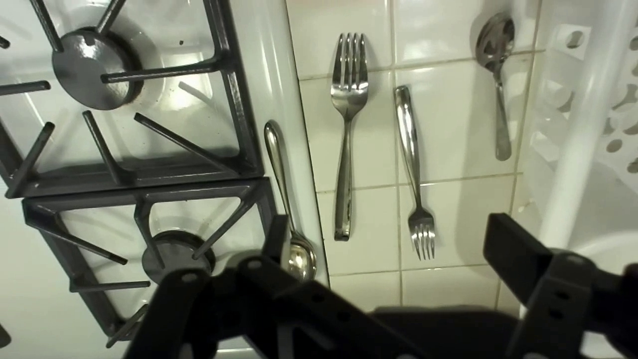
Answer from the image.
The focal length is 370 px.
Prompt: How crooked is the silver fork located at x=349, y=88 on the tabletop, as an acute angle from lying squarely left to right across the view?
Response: 89 deg

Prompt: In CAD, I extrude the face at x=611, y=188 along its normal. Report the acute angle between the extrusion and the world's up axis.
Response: 90 deg

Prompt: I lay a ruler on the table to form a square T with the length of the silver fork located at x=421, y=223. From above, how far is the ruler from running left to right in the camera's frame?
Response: 21 deg

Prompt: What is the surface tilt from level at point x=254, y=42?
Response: 5 deg

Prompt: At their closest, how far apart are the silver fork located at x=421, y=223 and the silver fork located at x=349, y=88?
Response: 0.9 in

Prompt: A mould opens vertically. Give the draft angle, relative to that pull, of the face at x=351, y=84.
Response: 85 deg

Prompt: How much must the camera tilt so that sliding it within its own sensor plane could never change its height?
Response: 30 deg

